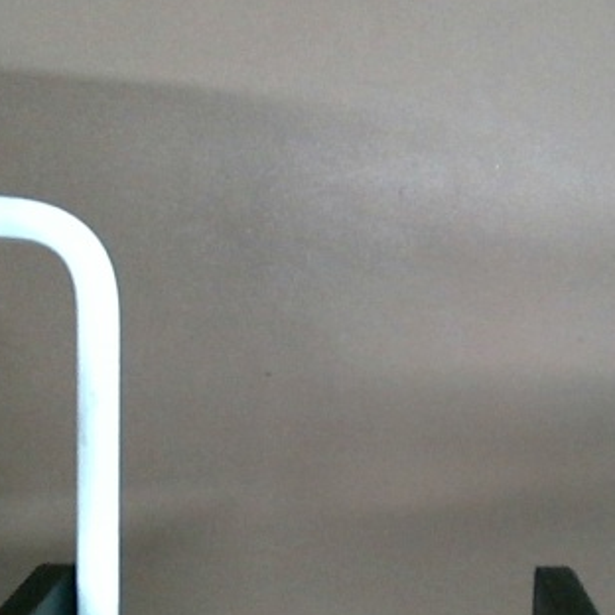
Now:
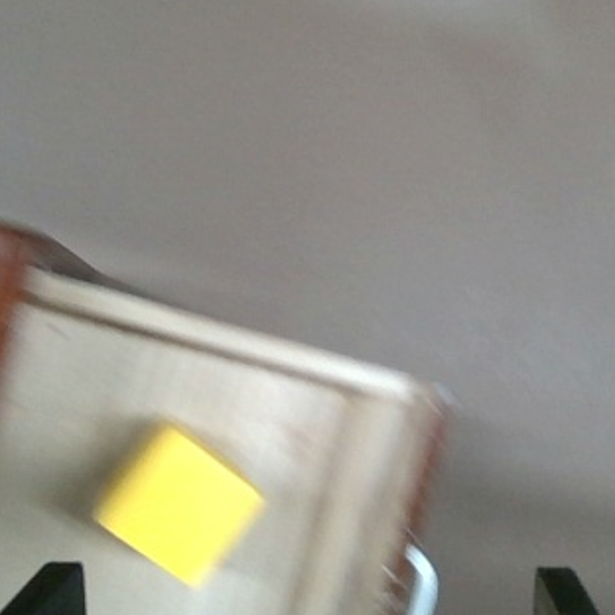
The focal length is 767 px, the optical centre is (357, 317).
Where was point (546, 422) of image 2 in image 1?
[388, 112]
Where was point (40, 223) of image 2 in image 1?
out of view
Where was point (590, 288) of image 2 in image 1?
out of view
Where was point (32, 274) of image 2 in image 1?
out of view
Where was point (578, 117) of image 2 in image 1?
out of view
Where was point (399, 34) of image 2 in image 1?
out of view
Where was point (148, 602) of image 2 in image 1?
out of view
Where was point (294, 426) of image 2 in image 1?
out of view
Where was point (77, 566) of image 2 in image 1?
on the gripper
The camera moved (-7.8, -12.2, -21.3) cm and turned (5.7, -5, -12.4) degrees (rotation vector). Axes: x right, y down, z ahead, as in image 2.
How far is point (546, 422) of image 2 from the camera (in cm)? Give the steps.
Match in image 1: (388, 112)
Lens distortion: small
Corrected for the turn = (388, 112) rotated by (-5.7, 5, 12.4) degrees = (488, 208)
Disparity in y = 208 - 422 = -214 px
Pixels from centre = 208 - 317 = -109 px
Depth = (focal length * move down - pixels from centre * move ahead) / disparity = (767 * (-12.2) - (-109) * (-21.3)) / (-214) = (-9357.4 - 2321.7) / (-214) = -11679.1 / (-214) = 54.6 cm
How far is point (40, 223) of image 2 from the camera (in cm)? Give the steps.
Match in image 1: out of view, so can't triangulate
Depth by eye ≈ 46.9 cm
